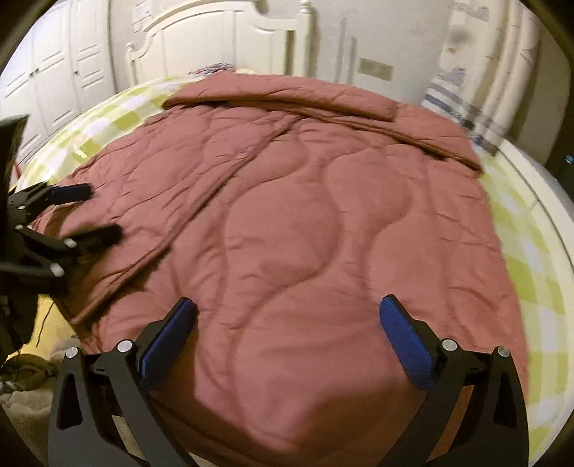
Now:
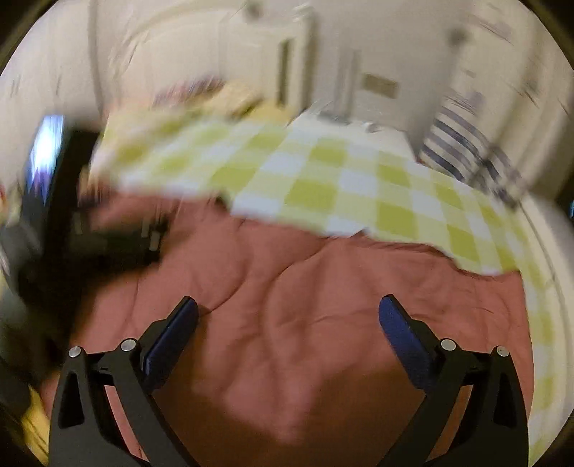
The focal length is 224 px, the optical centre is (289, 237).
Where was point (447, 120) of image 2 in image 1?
[435, 93]
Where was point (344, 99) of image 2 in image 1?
[343, 82]
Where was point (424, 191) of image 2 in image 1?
hidden
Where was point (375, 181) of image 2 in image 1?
hidden
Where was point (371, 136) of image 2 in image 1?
hidden
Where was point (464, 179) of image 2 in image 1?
hidden
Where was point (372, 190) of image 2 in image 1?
hidden
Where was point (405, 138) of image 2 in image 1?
hidden
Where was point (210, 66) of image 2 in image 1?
[223, 55]
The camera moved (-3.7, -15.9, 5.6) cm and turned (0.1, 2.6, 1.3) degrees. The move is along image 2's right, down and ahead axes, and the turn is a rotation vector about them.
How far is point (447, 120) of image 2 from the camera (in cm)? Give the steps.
Same point in image 1: (435, 93)
Lens distortion: too large to triangulate
Estimated depth ≈ 57.8 cm
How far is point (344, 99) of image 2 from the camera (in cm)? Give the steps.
Same point in image 1: (343, 82)
Lens distortion: too large to triangulate
Estimated depth ≈ 90.2 cm
